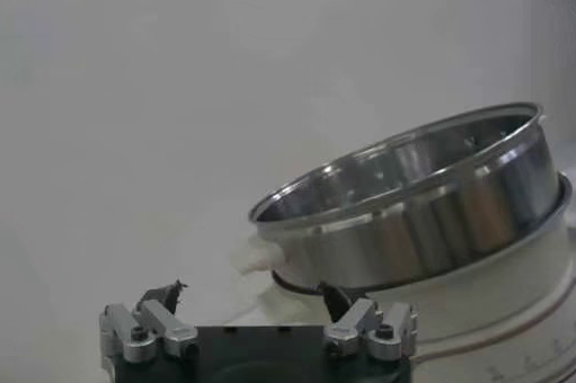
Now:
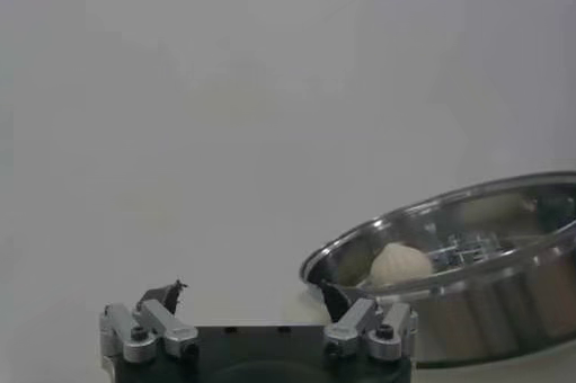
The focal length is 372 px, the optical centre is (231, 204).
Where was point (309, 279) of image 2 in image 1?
[259, 219]
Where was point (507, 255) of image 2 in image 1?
[442, 172]
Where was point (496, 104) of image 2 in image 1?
[442, 57]
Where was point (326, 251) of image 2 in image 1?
[277, 197]
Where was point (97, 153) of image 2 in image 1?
[37, 106]
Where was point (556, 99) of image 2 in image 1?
[496, 53]
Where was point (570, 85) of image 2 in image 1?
[509, 39]
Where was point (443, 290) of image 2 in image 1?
[384, 212]
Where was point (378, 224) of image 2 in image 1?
[328, 170]
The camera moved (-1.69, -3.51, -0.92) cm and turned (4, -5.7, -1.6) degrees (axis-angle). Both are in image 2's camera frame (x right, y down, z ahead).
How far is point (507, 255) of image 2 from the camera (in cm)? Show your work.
Match in image 1: (442, 172)
Lens distortion: small
Corrected for the turn = (442, 172) rotated by (-4, 5.7, 1.6) degrees = (494, 204)
Shift in y = 204 − 255 = -51 px
Pixels from centre = 204 − 204 = 0 px
Depth = (focal length × move down − pixels from centre × move ahead) / shift = (372 × (-3.51) − 0 × (-0.92)) / (-51) = (-1305.72 − 0) / (-51) = -1305.72 / (-51) = 25.6 cm
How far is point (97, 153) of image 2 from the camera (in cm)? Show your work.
Match in image 1: (37, 106)
Lens distortion: small
Corrected for the turn = (37, 106) rotated by (-4, 5.7, 1.6) degrees = (87, 132)
Shift in y = 132 − 153 = -21 px
Pixels from centre = 132 − 204 = -72 px
Depth = (focal length × move down − pixels from centre × move ahead) / shift = (372 × (-3.51) − (-72) × (-0.92)) / (-21) = (-1305.72 − 66.24) / (-21) = -1371.96 / (-21) = 65.3 cm
